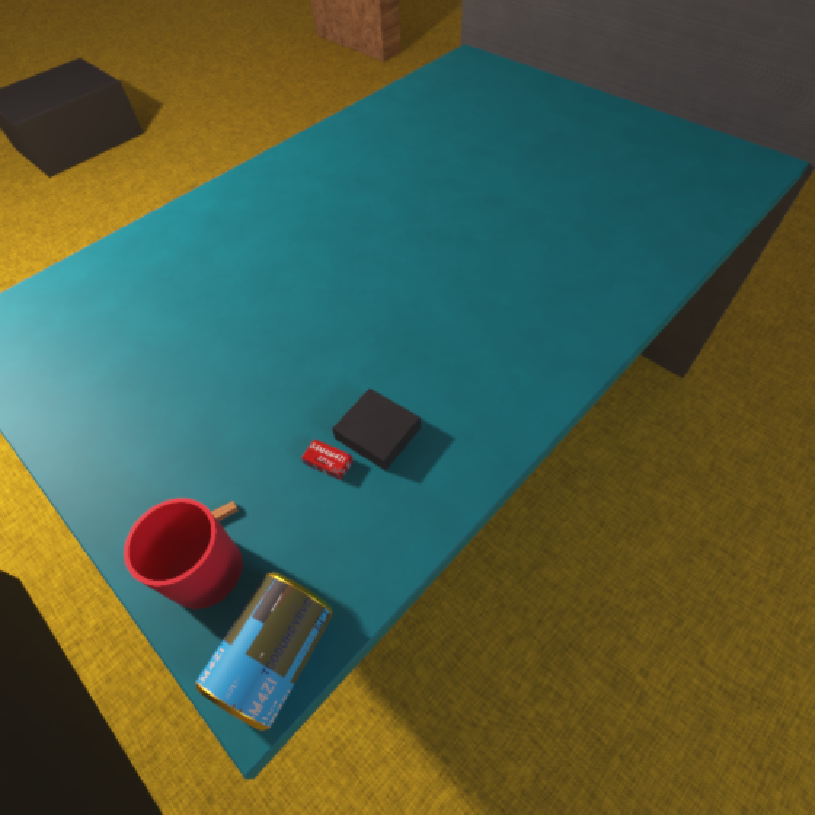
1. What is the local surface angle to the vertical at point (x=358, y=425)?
About 90°.
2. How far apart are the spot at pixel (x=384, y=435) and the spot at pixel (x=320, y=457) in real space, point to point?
About 7.8 centimeters.
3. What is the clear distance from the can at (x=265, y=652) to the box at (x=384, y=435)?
About 16.3 centimeters.
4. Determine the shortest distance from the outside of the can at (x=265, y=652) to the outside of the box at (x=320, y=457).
About 13.1 centimeters.
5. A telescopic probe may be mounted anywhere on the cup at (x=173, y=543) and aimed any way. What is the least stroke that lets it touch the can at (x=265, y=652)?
About 4.0 centimeters.
